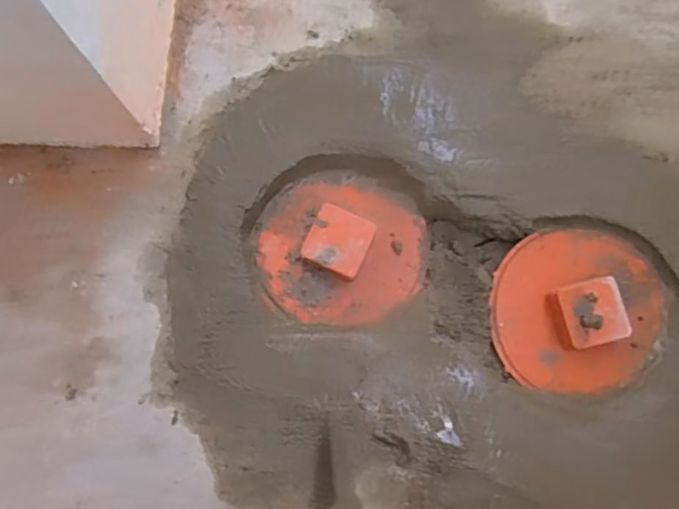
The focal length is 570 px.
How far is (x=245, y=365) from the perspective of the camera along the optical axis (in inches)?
20.21

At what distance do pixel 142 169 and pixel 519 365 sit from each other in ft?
1.325

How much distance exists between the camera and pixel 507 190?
1.797 ft

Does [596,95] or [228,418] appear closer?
[228,418]

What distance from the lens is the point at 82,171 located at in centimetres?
55.0

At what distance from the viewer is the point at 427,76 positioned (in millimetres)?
569

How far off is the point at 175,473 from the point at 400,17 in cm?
48.6

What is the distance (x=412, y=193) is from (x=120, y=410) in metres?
0.335

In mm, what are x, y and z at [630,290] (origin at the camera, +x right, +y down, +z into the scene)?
(280, 34, 550)

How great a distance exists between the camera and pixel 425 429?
1.649 ft

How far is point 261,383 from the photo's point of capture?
20.10 inches

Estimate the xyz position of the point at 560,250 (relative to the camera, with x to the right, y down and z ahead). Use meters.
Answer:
(0.214, -0.004, 0.554)

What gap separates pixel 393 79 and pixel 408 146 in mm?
69

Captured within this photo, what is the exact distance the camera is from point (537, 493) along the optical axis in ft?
1.631

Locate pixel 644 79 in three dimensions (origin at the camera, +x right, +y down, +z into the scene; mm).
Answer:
(307, -176, 576)

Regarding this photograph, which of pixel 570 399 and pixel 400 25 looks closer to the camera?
pixel 570 399

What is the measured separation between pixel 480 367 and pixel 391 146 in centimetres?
22.6

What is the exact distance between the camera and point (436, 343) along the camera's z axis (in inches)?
20.55

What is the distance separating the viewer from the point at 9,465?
0.499 m

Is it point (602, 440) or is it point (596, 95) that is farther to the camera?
point (596, 95)

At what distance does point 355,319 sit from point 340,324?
0.015 m
